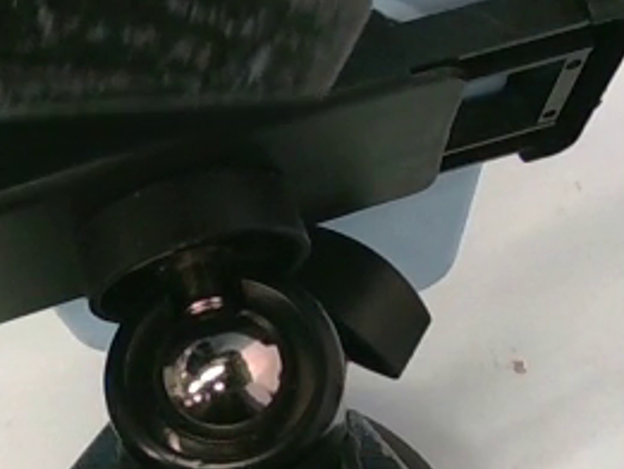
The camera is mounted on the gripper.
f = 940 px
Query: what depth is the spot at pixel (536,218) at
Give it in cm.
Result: 31.2 cm
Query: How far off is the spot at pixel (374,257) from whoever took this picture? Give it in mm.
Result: 136 mm
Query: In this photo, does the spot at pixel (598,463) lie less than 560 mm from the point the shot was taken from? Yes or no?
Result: yes
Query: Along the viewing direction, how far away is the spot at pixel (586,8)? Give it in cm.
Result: 10.8 cm
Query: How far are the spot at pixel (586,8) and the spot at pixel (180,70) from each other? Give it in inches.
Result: 2.1 in
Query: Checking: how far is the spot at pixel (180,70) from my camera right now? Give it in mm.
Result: 75 mm
